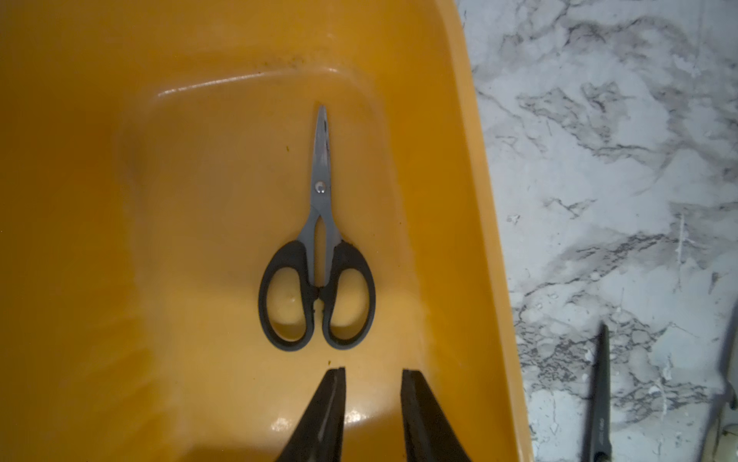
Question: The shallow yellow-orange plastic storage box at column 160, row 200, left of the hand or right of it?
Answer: Left

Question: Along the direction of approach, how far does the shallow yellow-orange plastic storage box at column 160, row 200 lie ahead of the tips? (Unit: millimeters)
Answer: 63 mm

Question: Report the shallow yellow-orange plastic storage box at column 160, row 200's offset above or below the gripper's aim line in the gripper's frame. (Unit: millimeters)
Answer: Up: 43 mm

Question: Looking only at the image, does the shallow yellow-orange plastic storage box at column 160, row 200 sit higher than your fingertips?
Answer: Yes

